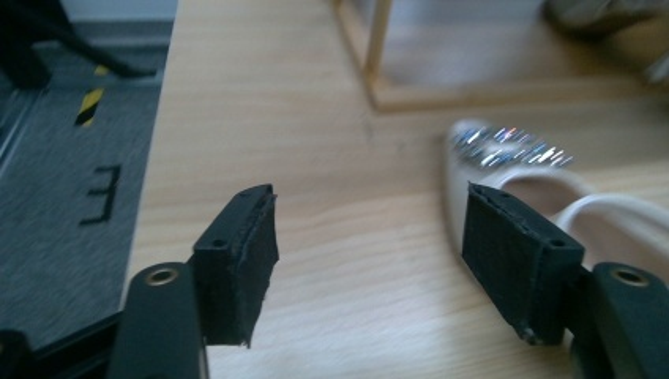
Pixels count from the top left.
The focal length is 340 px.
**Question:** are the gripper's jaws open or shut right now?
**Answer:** the gripper is open, with a wide gap between its jaws.

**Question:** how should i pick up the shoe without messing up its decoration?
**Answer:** grip it gently by the sides and keep the jaws off the sparkly part at the toe.

**Question:** Distance from camera to the spot near (90, 105): does it exceed 2000 mm? Yes or no?
**Answer:** no

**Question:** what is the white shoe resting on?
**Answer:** it's on the light wooden surface.

